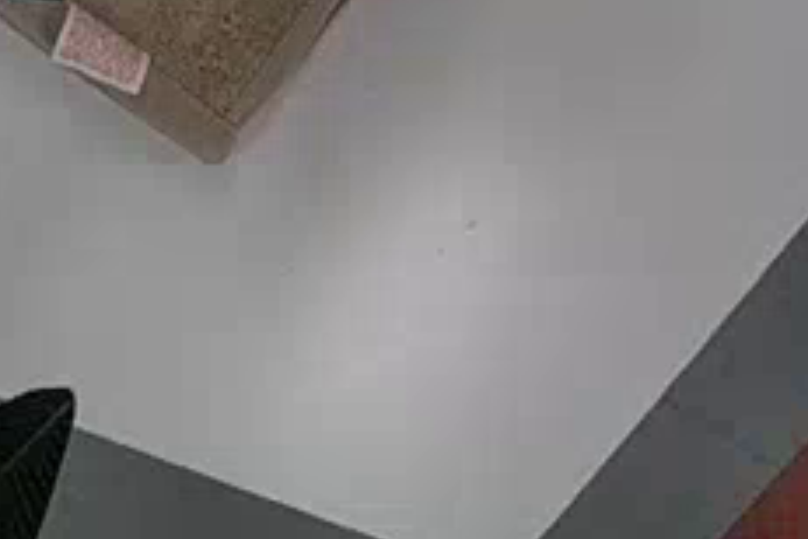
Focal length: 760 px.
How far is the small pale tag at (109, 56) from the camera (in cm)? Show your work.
Actual size ≈ 2.7 cm
Endpoints: (62, 31), (145, 75)
Size in the image = √((145 − 62)² + (75 − 31)²) = 94 px
Distance from the camera = focal length × actual size ÷ size in the image = 760 × 2.7 ÷ 94 = 21.8 cm
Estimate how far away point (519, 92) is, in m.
0.313
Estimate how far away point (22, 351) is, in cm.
28.8
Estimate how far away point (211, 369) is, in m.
0.315
